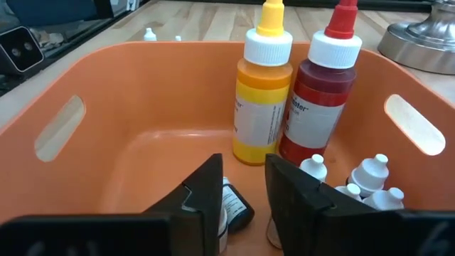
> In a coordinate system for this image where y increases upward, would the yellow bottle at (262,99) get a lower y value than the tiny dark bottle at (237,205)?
No
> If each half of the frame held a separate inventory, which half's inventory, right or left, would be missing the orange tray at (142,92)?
Right
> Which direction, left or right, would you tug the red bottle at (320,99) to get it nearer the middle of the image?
Left
